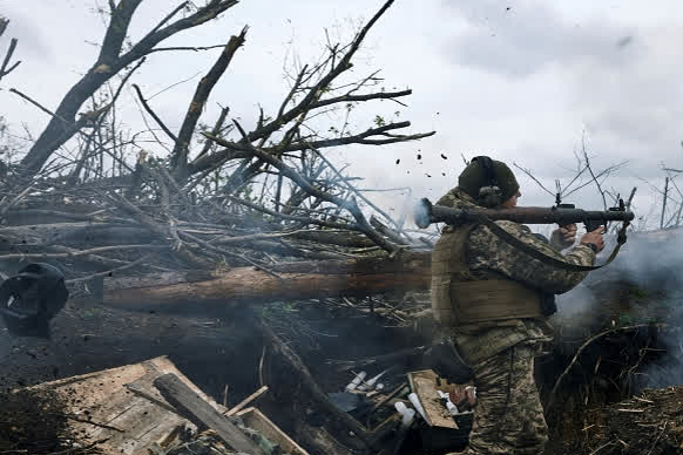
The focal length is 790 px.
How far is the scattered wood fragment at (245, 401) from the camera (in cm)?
672.7
